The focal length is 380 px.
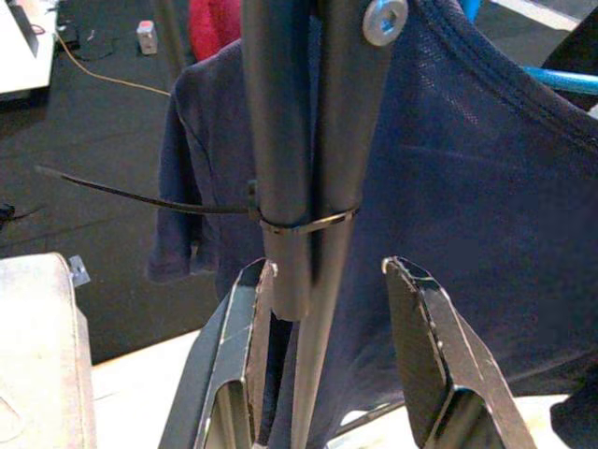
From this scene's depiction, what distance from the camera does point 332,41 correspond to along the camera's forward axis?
0.267 feet

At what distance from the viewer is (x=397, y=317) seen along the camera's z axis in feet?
0.315

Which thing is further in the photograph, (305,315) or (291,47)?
(305,315)

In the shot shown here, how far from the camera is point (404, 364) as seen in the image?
0.089 m

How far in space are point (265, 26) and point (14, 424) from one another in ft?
1.949

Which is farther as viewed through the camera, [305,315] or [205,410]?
[305,315]

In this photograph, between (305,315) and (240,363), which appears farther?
(305,315)

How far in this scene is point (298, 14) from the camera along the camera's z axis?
0.080 m

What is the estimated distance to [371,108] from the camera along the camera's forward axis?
0.305 feet

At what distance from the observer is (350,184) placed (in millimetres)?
110

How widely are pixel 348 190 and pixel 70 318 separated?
653 millimetres

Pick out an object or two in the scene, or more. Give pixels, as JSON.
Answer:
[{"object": "black cable tie", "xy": [177, 206]}]

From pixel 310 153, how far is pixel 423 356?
5.9cm

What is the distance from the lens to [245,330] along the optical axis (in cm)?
7.5

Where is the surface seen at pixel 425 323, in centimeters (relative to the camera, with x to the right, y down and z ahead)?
(2.7, 2.1, 7.8)

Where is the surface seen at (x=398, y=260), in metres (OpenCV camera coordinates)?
(0.027, 0.011, 0.100)

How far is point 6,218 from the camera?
105.3 cm

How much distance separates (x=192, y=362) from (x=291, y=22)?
0.239 ft
